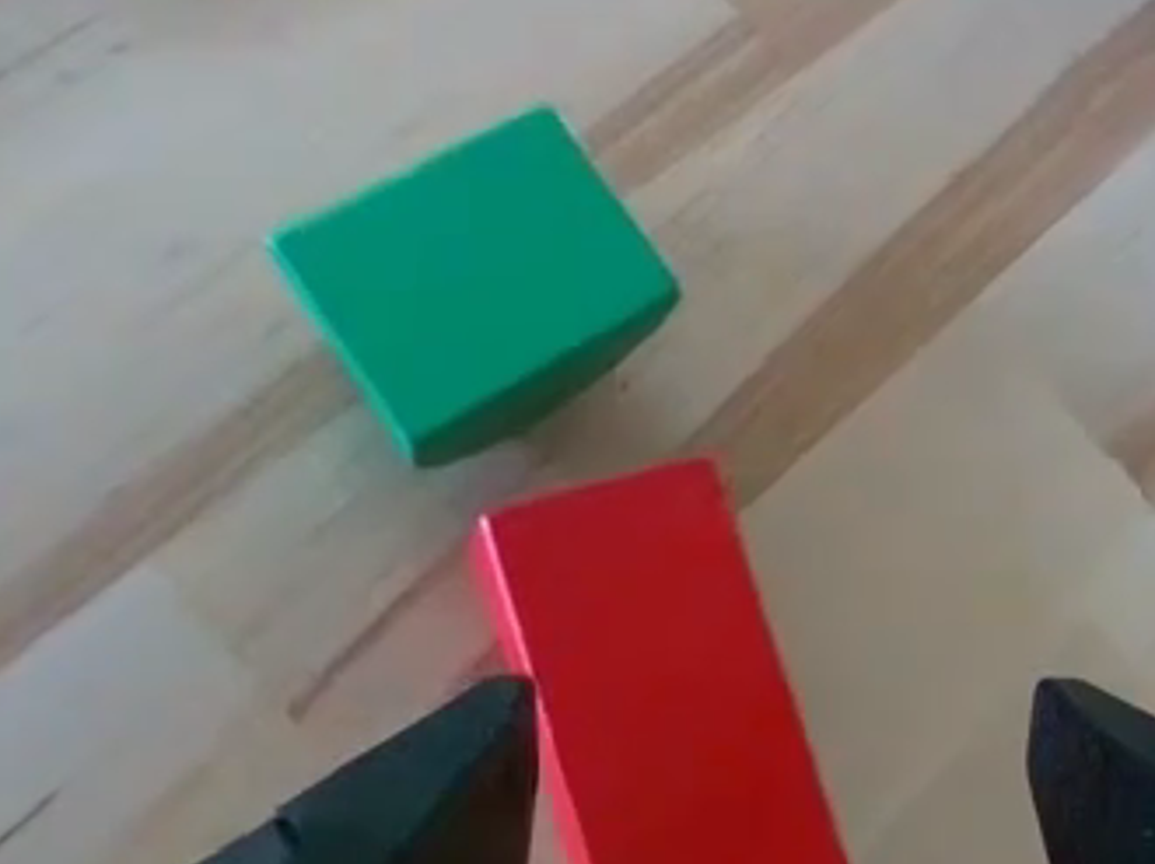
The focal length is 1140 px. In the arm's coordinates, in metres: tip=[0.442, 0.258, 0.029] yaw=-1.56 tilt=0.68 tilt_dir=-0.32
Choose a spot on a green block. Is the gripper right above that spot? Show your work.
Green block: pixel (477, 278)
Going straight down, the gripper lands at: (734, 761)
Gap right in the picture ~ -0.033 m
Gap up in the picture ~ 0.054 m
Picture right, in the arm's axes = (cos(yaw), sin(yaw)) = (cos(-1.56), sin(-1.56)) = (0.011, -1.000)
Picture up, in the arm's axes = (-sin(yaw), cos(yaw)) = (1.000, 0.011)
Move = gap right * picture right + gap up * picture up = -0.033 * (0.011, -1.000) + 0.054 * (1.000, 0.011) = (0.054, 0.034) m
Goal = tip + move = (0.442, 0.258) + (0.054, 0.034) = (0.496, 0.292) m
Distance to move = sqrt(0.054**2 + 0.034**2) = 0.064 m
Lined up (within 0.02 m)? 0.064 >= 0.02, so no
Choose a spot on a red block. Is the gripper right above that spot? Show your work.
Red block: pixel (610, 561)
Going straight down, the gripper lands at: (734, 761)
Gap right in the picture ~ -0.016 m
Gap up in the picture ~ 0.022 m
Picture right, in the arm's axes = (cos(yaw), sin(yaw)) = (cos(-1.56), sin(-1.56)) = (0.011, -1.000)
Picture up, in the arm's axes = (-sin(yaw), cos(yaw)) = (1.000, 0.011)
Move = gap right * picture right + gap up * picture up = -0.016 * (0.011, -1.000) + 0.022 * (1.000, 0.011) = (0.022, 0.016) m
Goal = tip + move = (0.442, 0.258) + (0.022, 0.016) = (0.464, 0.274) m
Distance to move = sqrt(0.022**2 + 0.016**2) = 0.027 m
Lined up (within 0.02 m)? 0.027 >= 0.02, so no
